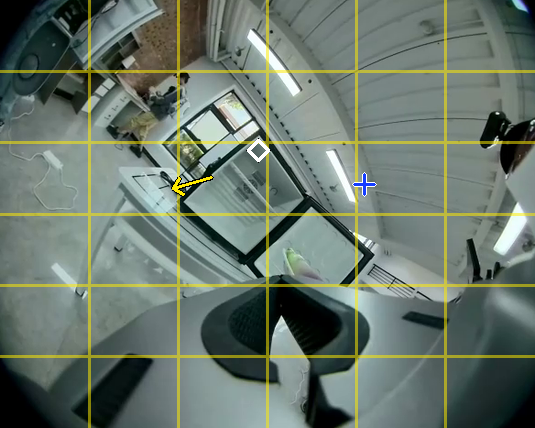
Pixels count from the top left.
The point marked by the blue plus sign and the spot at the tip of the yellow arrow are 2.77 m apart.
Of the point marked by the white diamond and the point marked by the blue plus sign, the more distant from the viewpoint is the point marked by the blue plus sign.
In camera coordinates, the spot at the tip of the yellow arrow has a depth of 0.64 m.
